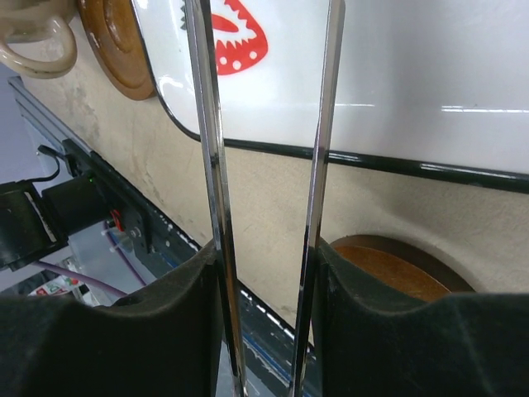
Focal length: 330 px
### If the camera had to dodge the white strawberry-printed tray at pixel column 434, row 78, which way should it dodge, right or left?
left

### In the camera view, which side of the tan mug at pixel column 28, row 21, left or right, faces away from the gripper?
left

### Where should a text box go to avoid covering the tan mug at pixel column 28, row 21, left or right?
right

